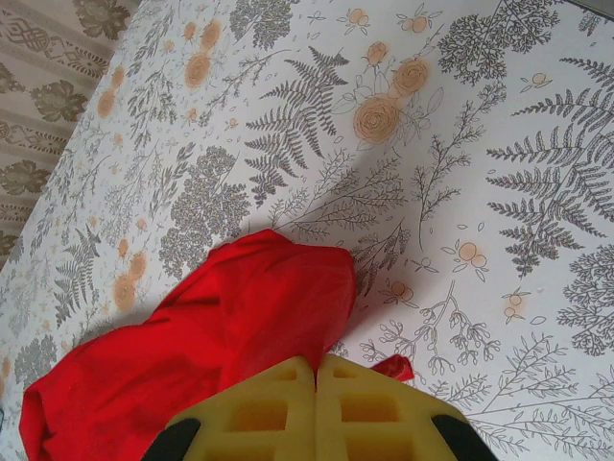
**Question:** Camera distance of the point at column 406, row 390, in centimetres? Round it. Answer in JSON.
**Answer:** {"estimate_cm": 7}

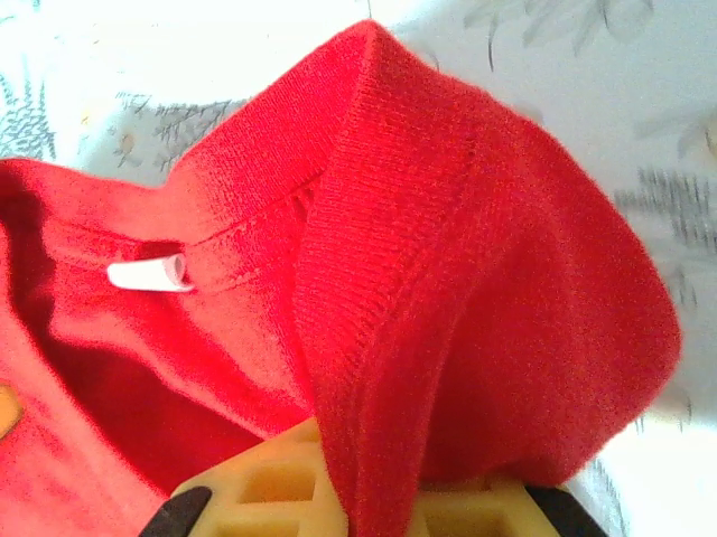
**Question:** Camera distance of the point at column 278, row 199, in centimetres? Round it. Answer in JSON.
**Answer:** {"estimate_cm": 9}

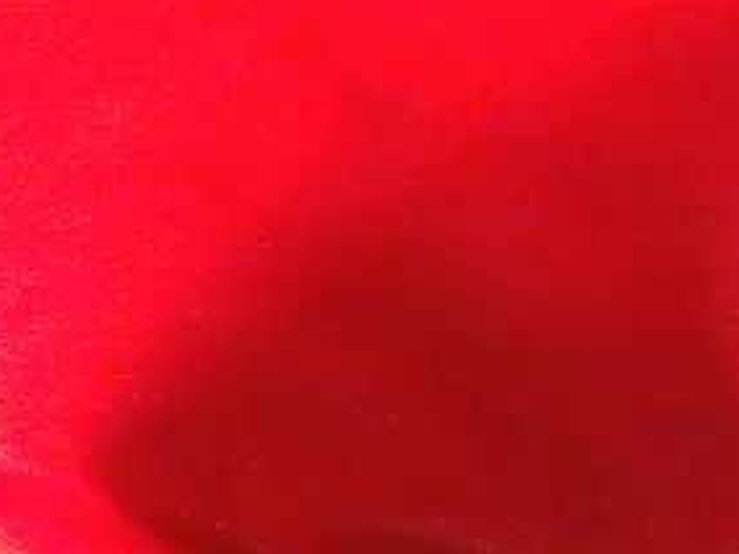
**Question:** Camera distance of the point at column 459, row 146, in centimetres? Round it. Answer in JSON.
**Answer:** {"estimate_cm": 10}

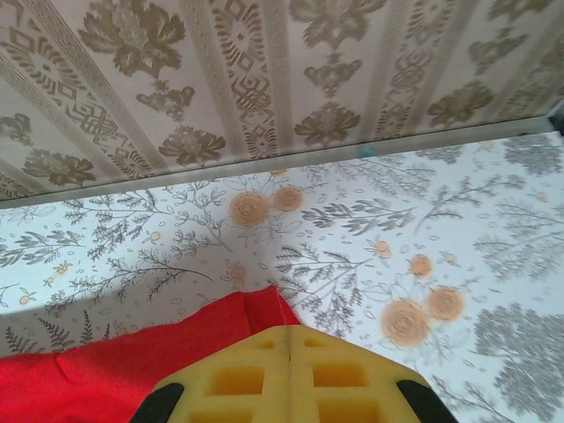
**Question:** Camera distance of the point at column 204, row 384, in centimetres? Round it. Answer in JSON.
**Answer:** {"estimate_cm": 6}

